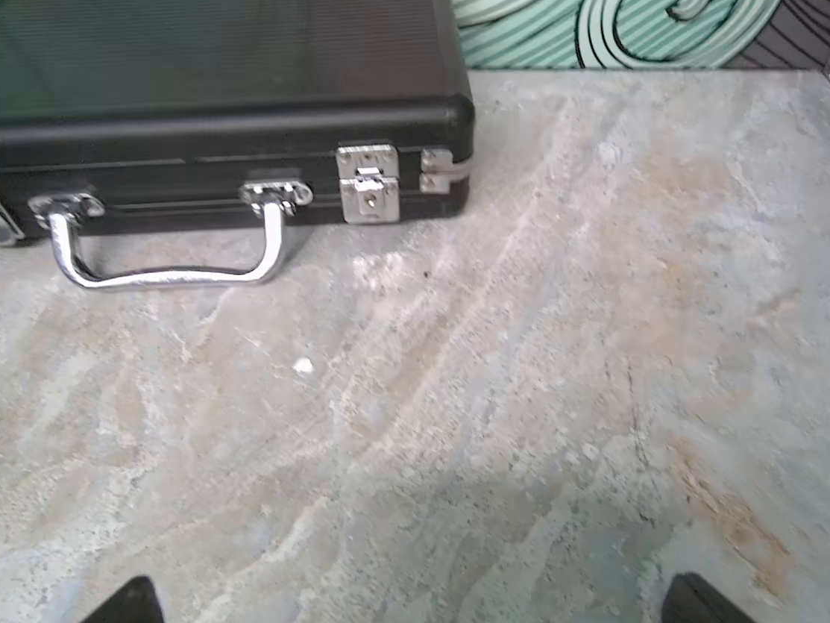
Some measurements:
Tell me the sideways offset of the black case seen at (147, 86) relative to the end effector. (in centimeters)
left by 12.8
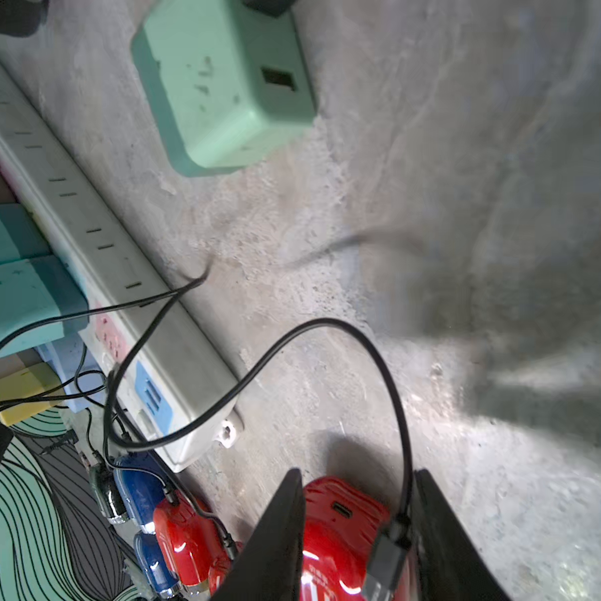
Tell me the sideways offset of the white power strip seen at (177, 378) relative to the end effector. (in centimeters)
left by 8.7
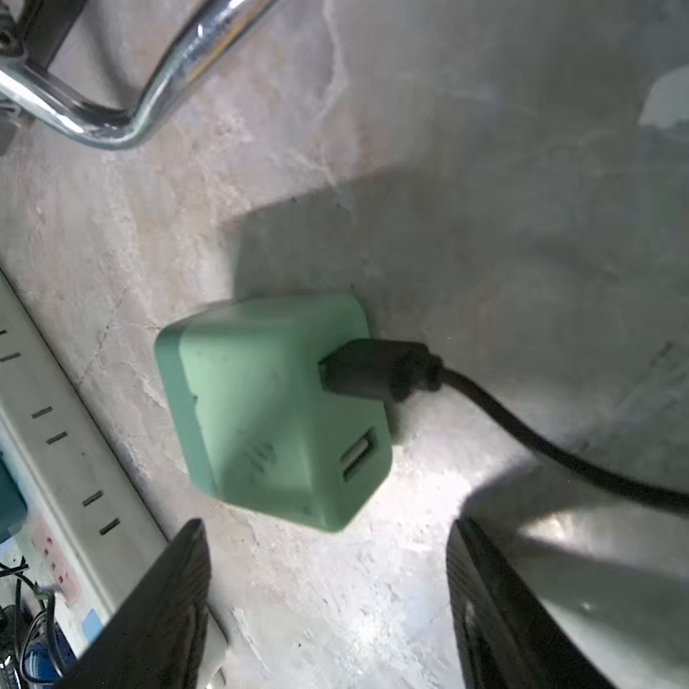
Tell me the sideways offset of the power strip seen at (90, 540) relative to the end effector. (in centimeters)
left by 9.2
